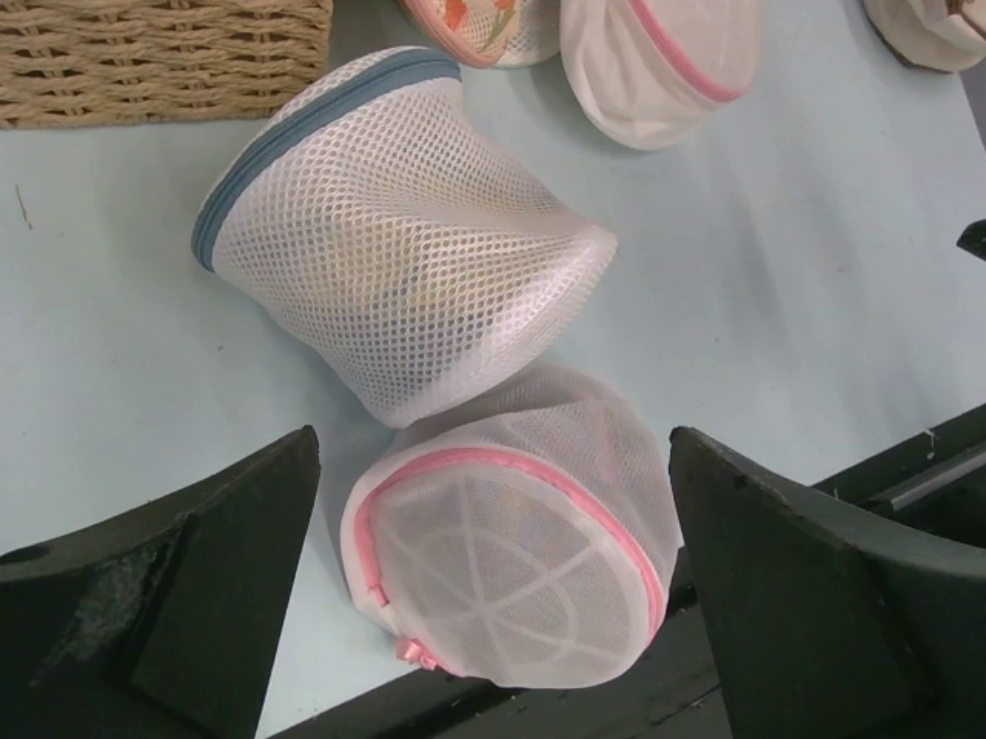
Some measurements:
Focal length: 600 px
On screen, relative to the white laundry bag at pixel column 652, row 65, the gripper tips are lower.
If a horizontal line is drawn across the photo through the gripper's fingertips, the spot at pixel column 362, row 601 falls below it.
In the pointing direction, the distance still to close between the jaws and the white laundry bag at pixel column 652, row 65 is 0.34 m.
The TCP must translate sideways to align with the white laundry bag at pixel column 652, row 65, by 0.11 m to the right.
